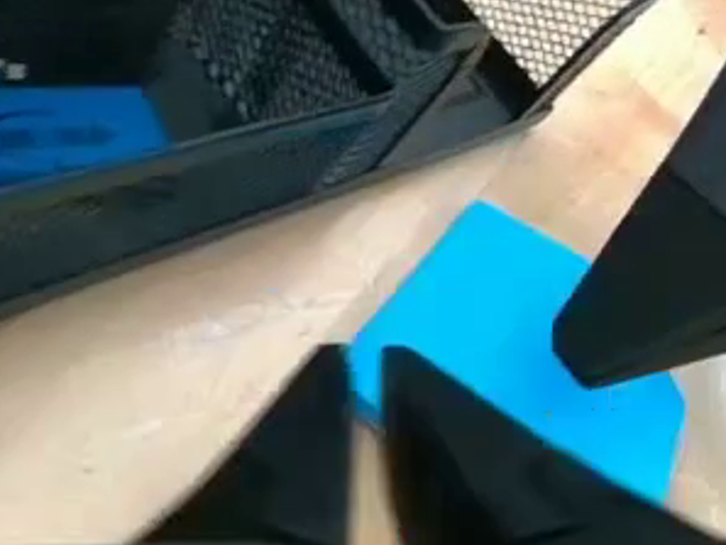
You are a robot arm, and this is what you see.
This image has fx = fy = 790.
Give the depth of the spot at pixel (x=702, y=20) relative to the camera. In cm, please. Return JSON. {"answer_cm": 38.3}
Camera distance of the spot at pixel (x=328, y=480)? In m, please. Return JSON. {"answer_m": 0.068}
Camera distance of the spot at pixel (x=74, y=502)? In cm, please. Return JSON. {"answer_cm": 11.5}
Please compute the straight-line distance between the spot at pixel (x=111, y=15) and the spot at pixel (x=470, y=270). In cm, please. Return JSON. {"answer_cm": 9.5}
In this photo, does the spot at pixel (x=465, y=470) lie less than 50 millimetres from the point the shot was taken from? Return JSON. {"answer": false}
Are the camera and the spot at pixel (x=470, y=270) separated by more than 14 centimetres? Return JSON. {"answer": true}
